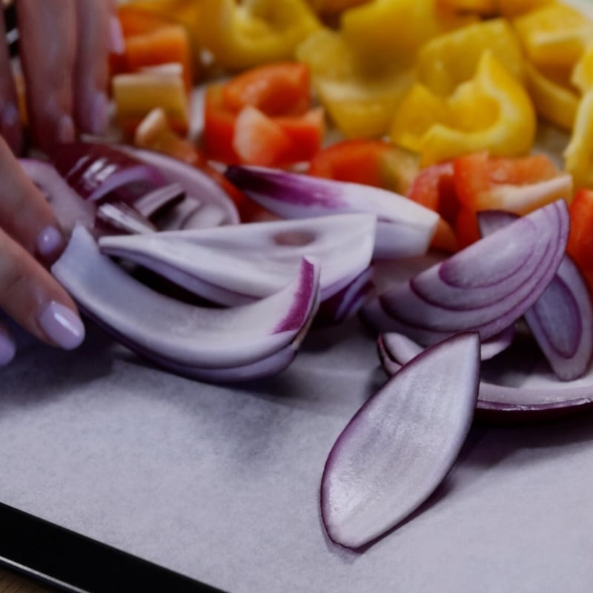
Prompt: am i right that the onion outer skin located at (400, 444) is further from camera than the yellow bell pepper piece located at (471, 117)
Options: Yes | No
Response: No

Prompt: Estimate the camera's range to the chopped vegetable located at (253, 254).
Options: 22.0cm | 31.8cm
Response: 31.8cm

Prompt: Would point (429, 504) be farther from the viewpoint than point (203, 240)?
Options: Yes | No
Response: No

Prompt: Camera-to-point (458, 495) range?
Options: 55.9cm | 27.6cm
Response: 27.6cm

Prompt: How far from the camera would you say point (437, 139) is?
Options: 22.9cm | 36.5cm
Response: 36.5cm

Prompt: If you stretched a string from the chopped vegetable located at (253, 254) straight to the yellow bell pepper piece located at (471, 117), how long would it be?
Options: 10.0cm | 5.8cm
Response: 10.0cm

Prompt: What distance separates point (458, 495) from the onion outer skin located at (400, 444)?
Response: 1.6cm.

